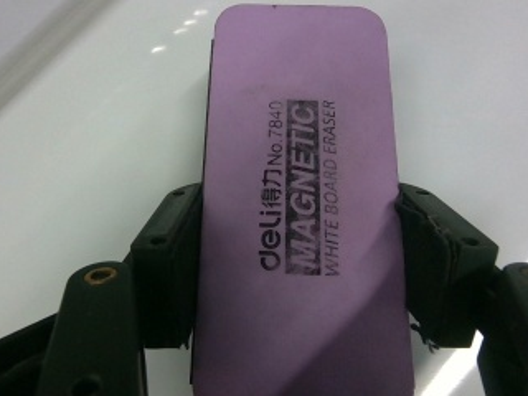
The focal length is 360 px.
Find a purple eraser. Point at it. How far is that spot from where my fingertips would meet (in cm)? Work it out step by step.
Where the fingertips would meet: pixel (294, 218), depth ≈ 11.2 cm
Purple eraser: pixel (302, 332), depth ≈ 7.5 cm
Forward = object depth - fingertip depth = 7.5 - 11.2 = -3.7 cm
Right of the fingertips ≈ -0.2 cm
Down from the fingertips ≈ 2.2 cm
Total distance = sqrt(forward^2 + right^2 + down^2) = sqrt((-3.7)^2 + (-0.2)^2 + 2.2^2) = 4.3 cm
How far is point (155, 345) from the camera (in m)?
0.072
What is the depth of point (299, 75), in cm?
9.0
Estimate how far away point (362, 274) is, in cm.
7.8
